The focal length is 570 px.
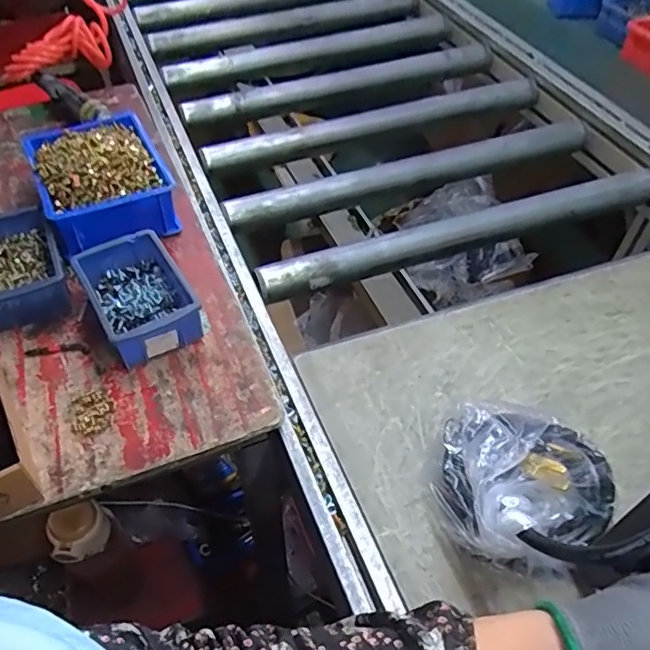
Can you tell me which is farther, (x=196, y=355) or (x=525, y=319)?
(x=525, y=319)

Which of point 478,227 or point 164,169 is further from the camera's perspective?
point 478,227

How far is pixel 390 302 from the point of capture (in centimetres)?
107.3

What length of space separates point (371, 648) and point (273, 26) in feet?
4.27

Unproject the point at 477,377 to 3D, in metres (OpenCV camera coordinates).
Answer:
(0.155, 0.056, 0.592)

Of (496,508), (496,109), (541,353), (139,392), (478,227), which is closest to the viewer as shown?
(496,508)

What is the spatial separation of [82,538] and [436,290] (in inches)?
32.95

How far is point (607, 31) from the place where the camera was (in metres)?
1.15

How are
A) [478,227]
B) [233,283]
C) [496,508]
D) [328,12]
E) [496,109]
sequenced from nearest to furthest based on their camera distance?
1. [496,508]
2. [233,283]
3. [478,227]
4. [496,109]
5. [328,12]

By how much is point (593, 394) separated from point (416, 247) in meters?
0.30

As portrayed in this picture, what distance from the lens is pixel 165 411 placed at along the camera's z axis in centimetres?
52.4

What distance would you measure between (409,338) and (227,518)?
49.0cm

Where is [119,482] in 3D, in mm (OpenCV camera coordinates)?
(-182, 140, 476)

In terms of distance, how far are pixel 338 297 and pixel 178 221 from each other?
58.2 centimetres

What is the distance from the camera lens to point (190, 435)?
1.662ft

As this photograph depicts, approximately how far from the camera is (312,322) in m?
1.25

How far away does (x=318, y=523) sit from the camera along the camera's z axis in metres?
0.48

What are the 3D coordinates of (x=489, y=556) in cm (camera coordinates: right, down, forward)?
(12.7, 18.1, 43.3)

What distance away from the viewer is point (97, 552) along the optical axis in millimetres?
727

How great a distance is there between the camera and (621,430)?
551 millimetres

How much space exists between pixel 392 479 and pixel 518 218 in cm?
44.5

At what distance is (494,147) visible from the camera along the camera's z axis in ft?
3.07

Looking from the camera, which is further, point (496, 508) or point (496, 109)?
point (496, 109)
